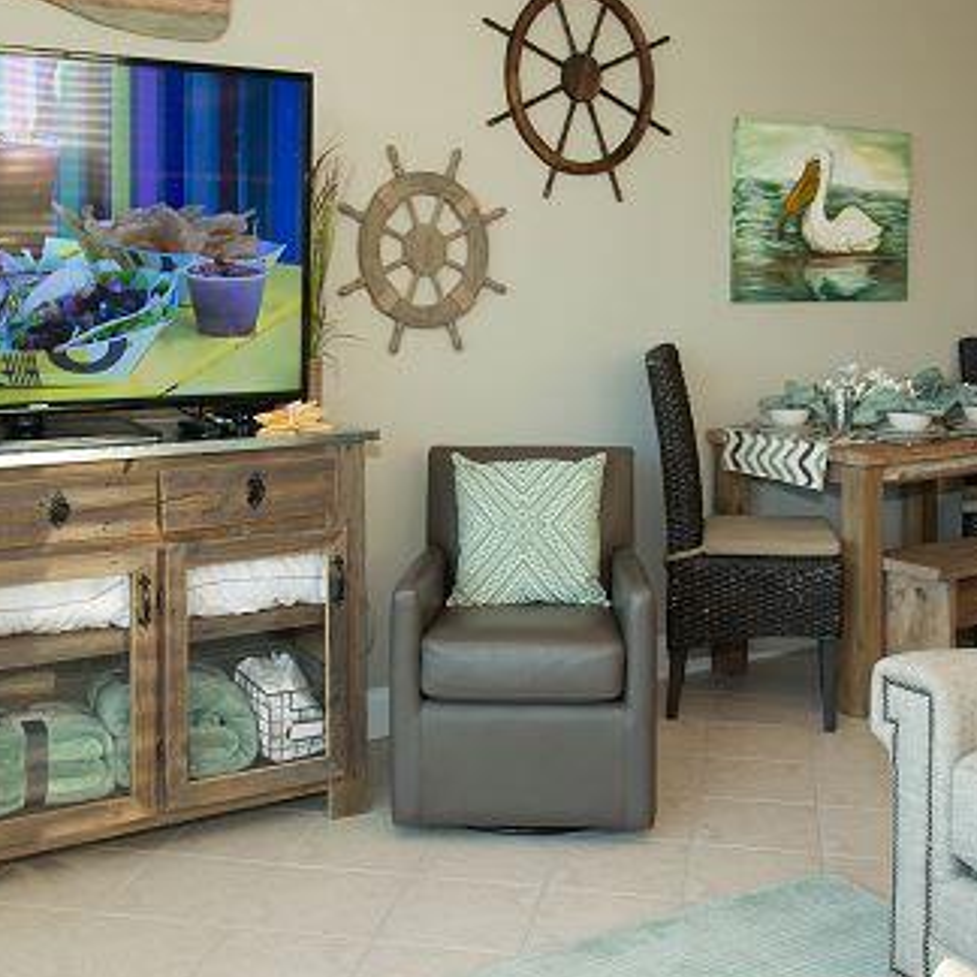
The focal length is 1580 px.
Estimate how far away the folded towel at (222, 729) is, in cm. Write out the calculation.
Endpoints: (217, 668), (218, 777)
True size ≈ 25.5 cm
Size in pixels = √((218 − 217)² + (777 − 668)²) = 109 px
Depth = focal length × true size ÷ size in pixels = 1580 × 25.5 ÷ 109 = 369.6 cm
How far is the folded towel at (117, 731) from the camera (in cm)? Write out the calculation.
Endpoints: (117, 670), (116, 789)
True size ≈ 26.3 cm
Size in pixels = √((117 − 116)² + (789 − 670)²) = 119 px
Depth = focal length × true size ÷ size in pixels = 1580 × 26.3 ÷ 119 = 349.2 cm
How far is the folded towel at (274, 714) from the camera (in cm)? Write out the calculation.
Endpoints: (263, 651), (300, 760)
True size ≈ 27.6 cm
Size in pixels = √((300 − 263)² + (760 − 651)²) = 115 px
Depth = focal length × true size ÷ size in pixels = 1580 × 27.6 ÷ 115 = 379.2 cm
